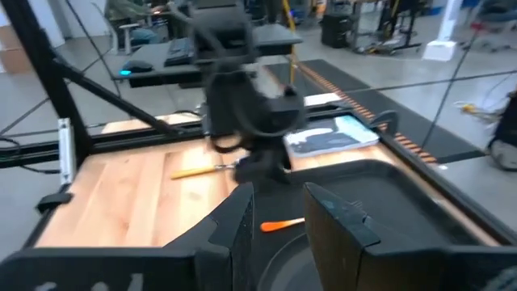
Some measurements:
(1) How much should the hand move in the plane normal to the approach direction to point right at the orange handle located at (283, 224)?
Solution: 3.6 centimeters to the right, then 22.9 centimeters down
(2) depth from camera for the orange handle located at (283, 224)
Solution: approx. 45.1 centimeters
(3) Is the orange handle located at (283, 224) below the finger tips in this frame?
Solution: yes
